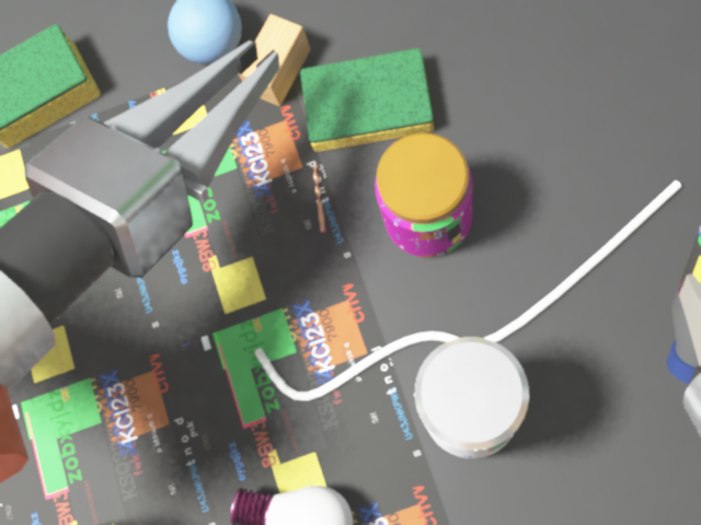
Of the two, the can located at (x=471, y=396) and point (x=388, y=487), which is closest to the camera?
can located at (x=471, y=396)
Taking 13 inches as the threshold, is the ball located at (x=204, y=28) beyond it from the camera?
yes
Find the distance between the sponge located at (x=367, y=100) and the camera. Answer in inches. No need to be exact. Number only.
27
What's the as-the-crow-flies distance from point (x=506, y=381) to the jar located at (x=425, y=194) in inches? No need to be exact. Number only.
5
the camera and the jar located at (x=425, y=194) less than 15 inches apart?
no
